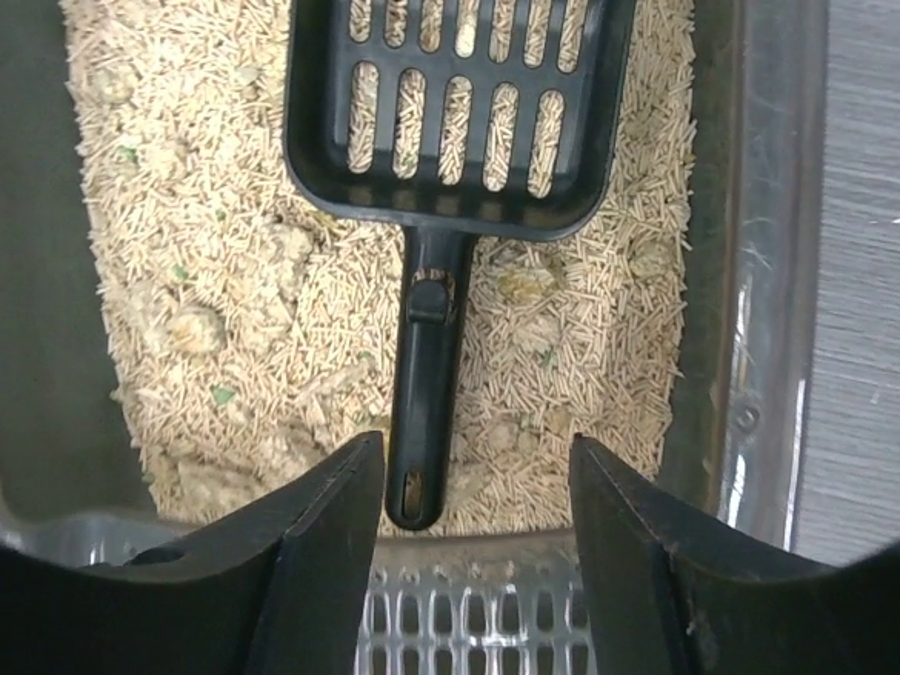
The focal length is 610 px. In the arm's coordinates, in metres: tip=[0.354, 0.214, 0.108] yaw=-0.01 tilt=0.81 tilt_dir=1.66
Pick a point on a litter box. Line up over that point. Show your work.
Litter box: at (77, 508)
Spot straight below the gripper: (501, 408)
Offset right in the picture ≈ -0.144 m
Offset up in the picture ≈ -0.032 m
Picture right, in the arm's axes = (cos(yaw), sin(yaw)) = (cos(-0.01), sin(-0.01)) = (1.000, -0.010)
Picture up, in the arm's axes = (-sin(yaw), cos(yaw)) = (0.010, 1.000)
Move = offset right × picture right + offset up × picture up = -0.144 × (1.000, -0.010) + (-0.032) × (0.010, 1.000) = (-0.144, -0.031) m
New position = tip + move = (0.354, 0.214) + (-0.144, -0.031) = (0.210, 0.183) m
Length of the move = √((-0.144)² + (-0.031)²) = 0.147 m
Lined up before moving (within 0.02 m)? 0.147 ≥ 0.02, so no
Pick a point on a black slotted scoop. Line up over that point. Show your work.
Black slotted scoop: at (442, 216)
Spot straight below the gripper: (501, 408)
Offset right in the picture ≈ -0.017 m
Offset up in the picture ≈ 0.065 m
Picture right, in the arm's axes = (cos(yaw), sin(yaw)) = (cos(-0.01), sin(-0.01)) = (1.000, -0.010)
Picture up, in the arm's axes = (-sin(yaw), cos(yaw)) = (0.010, 1.000)
Move = offset right × picture right + offset up × picture up = -0.017 × (1.000, -0.010) + 0.065 × (0.010, 1.000) = (-0.016, 0.065) m
New position = tip + move = (0.354, 0.214) + (-0.016, 0.065) = (0.338, 0.279) m
Length of the move = √((-0.016)² + 0.065²) = 0.067 m
Lined up before moving (within 0.02 m)? 0.067 ≥ 0.02, so no
